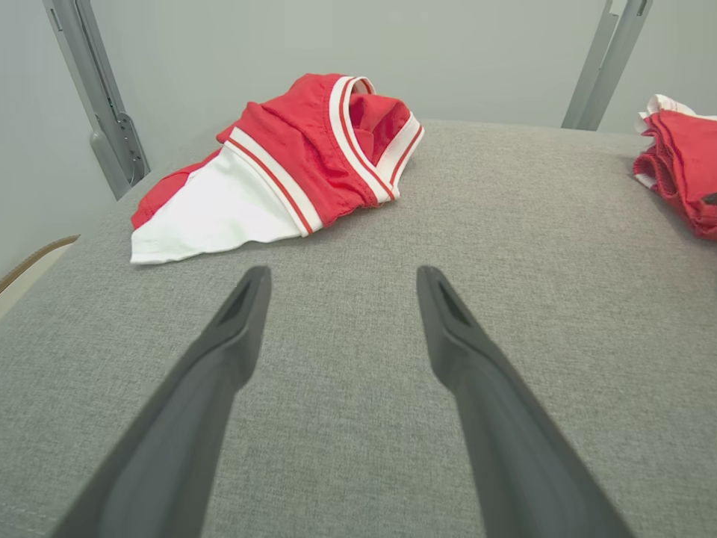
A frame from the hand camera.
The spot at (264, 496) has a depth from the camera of 16.6 centimeters.
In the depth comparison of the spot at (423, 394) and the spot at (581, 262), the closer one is the spot at (423, 394).
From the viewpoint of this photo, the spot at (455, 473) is 17.5 centimeters away.
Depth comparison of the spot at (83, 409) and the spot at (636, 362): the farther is the spot at (636, 362).
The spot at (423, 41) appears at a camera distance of 67.4 centimeters.
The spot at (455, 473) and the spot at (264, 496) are 9.0 centimeters apart.
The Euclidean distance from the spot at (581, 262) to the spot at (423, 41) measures 59.1 centimeters.
